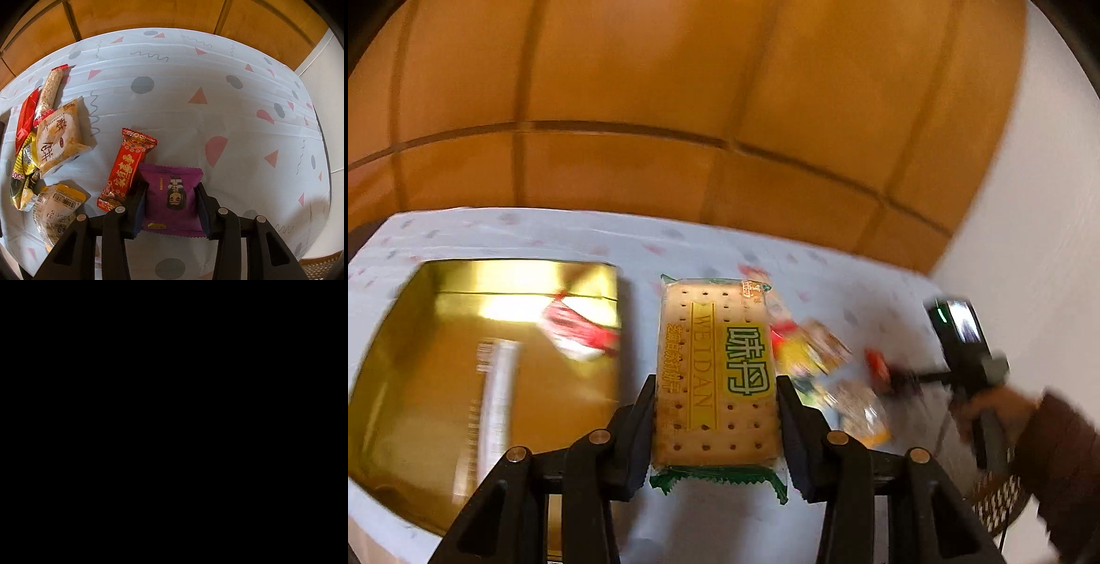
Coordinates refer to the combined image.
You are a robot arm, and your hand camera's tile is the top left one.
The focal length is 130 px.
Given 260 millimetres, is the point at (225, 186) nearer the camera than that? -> Yes
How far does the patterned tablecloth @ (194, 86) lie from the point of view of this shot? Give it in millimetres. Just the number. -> 160
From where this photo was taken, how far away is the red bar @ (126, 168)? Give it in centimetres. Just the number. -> 10.8
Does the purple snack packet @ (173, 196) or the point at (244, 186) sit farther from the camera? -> point at (244, 186)
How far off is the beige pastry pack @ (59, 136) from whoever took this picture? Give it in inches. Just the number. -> 4.0
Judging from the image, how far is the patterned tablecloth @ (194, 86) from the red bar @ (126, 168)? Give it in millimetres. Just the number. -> 132
